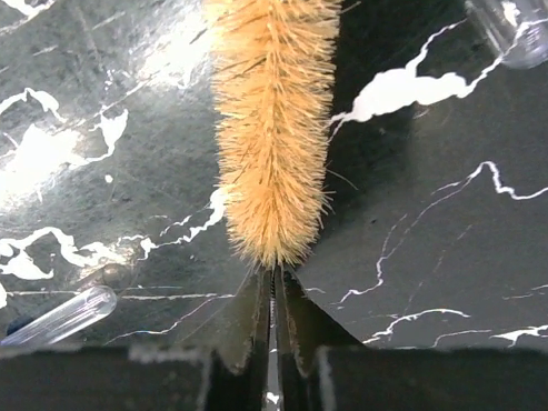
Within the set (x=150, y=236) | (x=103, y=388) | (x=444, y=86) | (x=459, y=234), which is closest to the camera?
(x=103, y=388)

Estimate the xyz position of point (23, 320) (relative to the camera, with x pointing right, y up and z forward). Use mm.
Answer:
(-115, -53, 198)

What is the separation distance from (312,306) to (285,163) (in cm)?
3.3

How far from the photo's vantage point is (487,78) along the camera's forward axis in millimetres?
101

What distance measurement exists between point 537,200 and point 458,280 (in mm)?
36

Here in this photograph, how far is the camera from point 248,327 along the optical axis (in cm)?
9.2

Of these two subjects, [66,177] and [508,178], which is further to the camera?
[66,177]

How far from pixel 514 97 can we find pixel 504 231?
4.2cm

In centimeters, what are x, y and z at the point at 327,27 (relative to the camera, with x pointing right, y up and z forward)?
(1.0, 3.4, 8.3)

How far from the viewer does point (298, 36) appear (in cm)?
8.1

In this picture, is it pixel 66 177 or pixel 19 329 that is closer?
pixel 66 177

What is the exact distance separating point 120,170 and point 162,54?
0.137ft

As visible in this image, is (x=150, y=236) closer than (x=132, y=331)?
Yes

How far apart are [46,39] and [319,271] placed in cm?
10.5

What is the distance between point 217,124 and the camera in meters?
0.12

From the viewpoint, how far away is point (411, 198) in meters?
0.12

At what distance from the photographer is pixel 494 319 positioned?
149 millimetres

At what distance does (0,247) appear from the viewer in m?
0.17

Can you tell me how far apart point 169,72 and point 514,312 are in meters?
0.13

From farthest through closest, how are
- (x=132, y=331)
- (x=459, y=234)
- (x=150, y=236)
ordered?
(x=132, y=331) → (x=150, y=236) → (x=459, y=234)

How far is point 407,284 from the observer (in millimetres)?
145

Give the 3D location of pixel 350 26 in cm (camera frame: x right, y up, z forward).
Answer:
(1.7, 4.1, 9.9)

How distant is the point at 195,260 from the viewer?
15.5 cm
